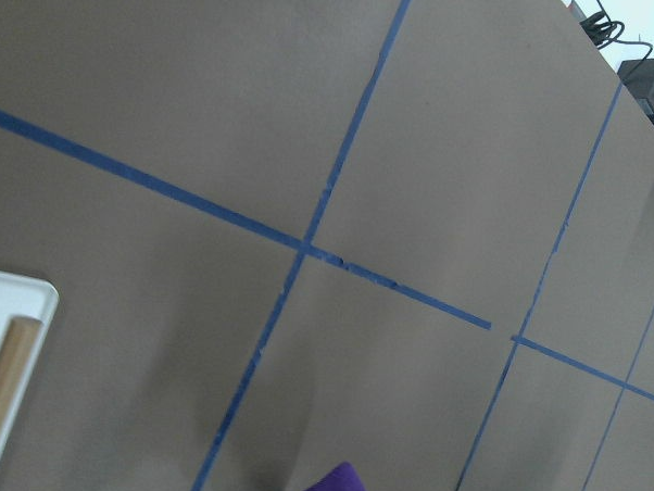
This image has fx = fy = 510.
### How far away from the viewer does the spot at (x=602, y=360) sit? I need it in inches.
about 34.4 inches

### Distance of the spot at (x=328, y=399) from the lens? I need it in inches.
about 20.6 inches

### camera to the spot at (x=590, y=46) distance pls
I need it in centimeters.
about 67.4 centimeters

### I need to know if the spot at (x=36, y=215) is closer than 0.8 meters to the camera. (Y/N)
Y

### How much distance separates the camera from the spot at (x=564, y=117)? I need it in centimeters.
about 66.9 centimeters

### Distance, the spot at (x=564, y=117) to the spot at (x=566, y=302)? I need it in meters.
about 0.277 meters

